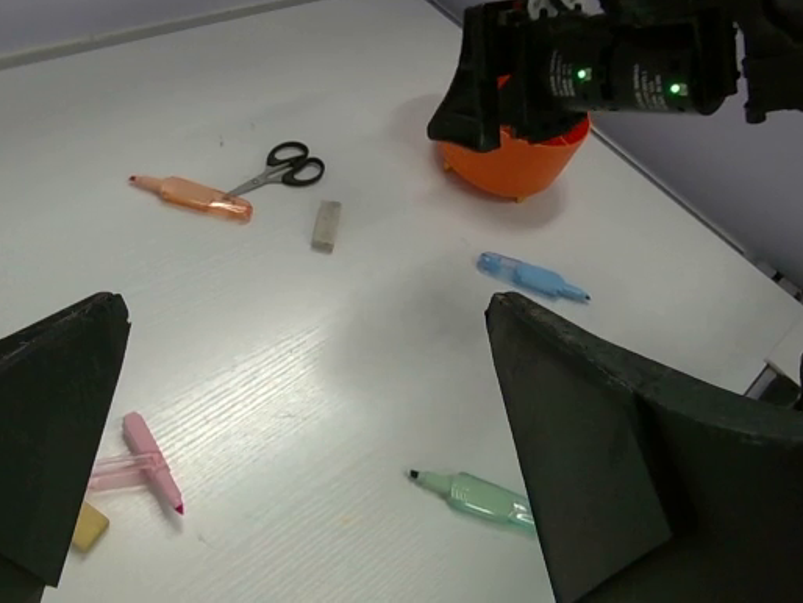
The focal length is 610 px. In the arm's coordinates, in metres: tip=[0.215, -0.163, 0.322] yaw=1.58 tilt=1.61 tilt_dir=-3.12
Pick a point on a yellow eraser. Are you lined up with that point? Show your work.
Yellow eraser: at (94, 524)
Going straight down, the gripper lands at: (215, 584)
Error right in the picture ≈ -0.079 m
Error up in the picture ≈ 0.028 m
Picture right, in the arm's axes = (cos(yaw), sin(yaw)) = (cos(1.58), sin(1.58)) = (-0.009, 1.000)
Picture up, in the arm's axes = (-sin(yaw), cos(yaw)) = (-1.000, -0.009)
Move = error right × picture right + error up × picture up = -0.079 × (-0.009, 1.000) + 0.028 × (-1.000, -0.009) = (-0.027, -0.079) m
Goal = tip + move = (0.215, -0.163) + (-0.027, -0.079) = (0.188, -0.242) m
Length of the move = √((-0.027)² + (-0.079)²) = 0.083 m
Lined up (within 0.02 m)? 0.083 ≥ 0.02, so no
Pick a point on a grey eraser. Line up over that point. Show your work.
Grey eraser: at (327, 227)
Going straight down, the gripper lands at: (215, 584)
Error right in the picture ≈ 0.069 m
Error up in the picture ≈ 0.302 m
Picture right, in the arm's axes = (cos(yaw), sin(yaw)) = (cos(1.58), sin(1.58)) = (-0.009, 1.000)
Picture up, in the arm's axes = (-sin(yaw), cos(yaw)) = (-1.000, -0.009)
Move = error right × picture right + error up × picture up = 0.069 × (-0.009, 1.000) + 0.302 × (-1.000, -0.009) = (-0.303, 0.066) m
Goal = tip + move = (0.215, -0.163) + (-0.303, 0.066) = (-0.088, -0.097) m
Length of the move = √((-0.303)² + 0.066²) = 0.310 m
Lined up before moving (within 0.02 m)? 0.310 ≥ 0.02, so no
